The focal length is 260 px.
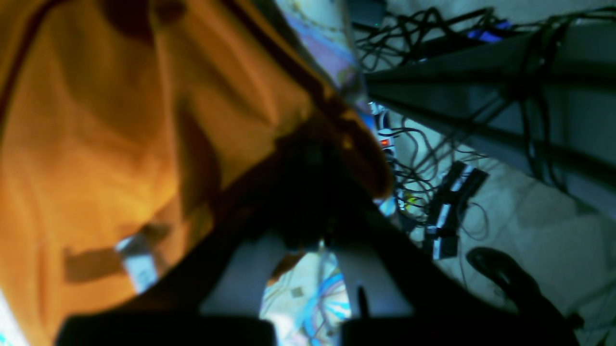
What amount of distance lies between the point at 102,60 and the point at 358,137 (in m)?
0.12

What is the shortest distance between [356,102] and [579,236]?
131.1cm

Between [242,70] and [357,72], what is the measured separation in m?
0.05

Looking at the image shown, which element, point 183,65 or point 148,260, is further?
point 148,260

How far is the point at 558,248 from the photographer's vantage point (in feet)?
3.20

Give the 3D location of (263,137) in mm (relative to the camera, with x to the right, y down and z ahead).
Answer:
(-22, -17, 119)

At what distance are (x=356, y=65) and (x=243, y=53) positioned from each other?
50 mm

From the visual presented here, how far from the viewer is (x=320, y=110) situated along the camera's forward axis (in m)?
0.11

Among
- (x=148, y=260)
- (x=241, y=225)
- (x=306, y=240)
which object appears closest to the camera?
(x=241, y=225)

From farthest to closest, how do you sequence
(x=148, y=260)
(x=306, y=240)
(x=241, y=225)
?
1. (x=148, y=260)
2. (x=306, y=240)
3. (x=241, y=225)

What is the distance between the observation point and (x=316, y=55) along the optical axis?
11.5cm

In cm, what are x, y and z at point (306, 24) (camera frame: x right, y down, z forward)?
(-0.3, -6.5, 11.2)

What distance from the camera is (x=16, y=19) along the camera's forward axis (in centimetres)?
10.3

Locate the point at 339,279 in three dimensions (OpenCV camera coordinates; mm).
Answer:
(15, 60, 151)

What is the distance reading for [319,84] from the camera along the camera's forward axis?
0.11 metres

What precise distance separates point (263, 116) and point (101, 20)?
0.08 metres

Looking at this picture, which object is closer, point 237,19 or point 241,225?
point 241,225

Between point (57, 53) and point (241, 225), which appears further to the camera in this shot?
point (57, 53)

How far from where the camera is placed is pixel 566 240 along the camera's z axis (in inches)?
37.93

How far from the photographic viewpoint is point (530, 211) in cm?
93.1

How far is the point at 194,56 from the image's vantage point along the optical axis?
11.2 cm

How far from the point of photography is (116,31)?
11.4 cm

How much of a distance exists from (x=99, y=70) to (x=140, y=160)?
0.04 m
